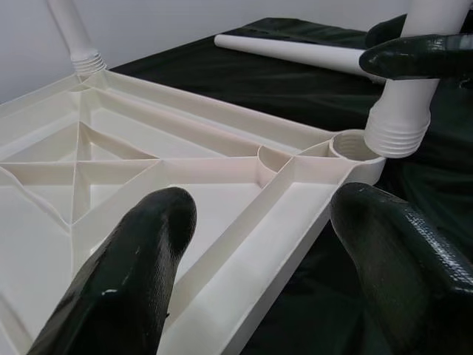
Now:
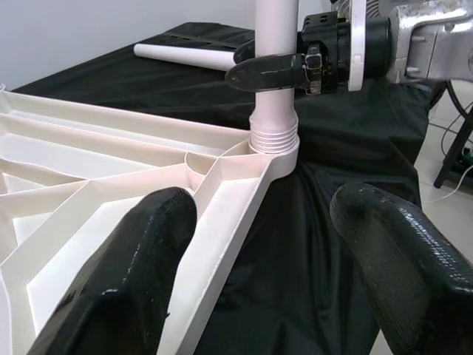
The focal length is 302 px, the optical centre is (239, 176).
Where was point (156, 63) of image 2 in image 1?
[235, 53]
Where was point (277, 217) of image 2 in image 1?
hidden
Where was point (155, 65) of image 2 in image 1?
[234, 55]
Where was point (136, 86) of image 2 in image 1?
[215, 73]
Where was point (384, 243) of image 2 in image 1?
on the gripper
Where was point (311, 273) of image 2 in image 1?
hidden
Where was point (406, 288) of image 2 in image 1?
on the gripper
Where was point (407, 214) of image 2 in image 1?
on the gripper
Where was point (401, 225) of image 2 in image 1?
on the gripper
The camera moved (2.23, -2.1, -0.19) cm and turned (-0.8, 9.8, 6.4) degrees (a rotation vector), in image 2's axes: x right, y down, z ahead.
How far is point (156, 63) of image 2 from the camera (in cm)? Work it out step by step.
Same point in image 1: (235, 53)
Lens distortion: small
Without the rotation = (235, 53) rotated by (0.8, -9.8, -6.4) degrees = (168, 50)
Shift in y = 50 − 63 = -13 px
Pixels from centre = 50 − 176 = -126 px
Depth = (focal length × move down − pixels from centre × move ahead) / shift = (302 × (-2.1) − (-126) × (-0.19)) / (-13) = (-634.2 − 23.94) / (-13) = -658.14 / (-13) = 50.6 cm
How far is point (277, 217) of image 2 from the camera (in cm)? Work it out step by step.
Same point in image 1: hidden, so can't triangulate
Depth by eye ≈ 26.8 cm
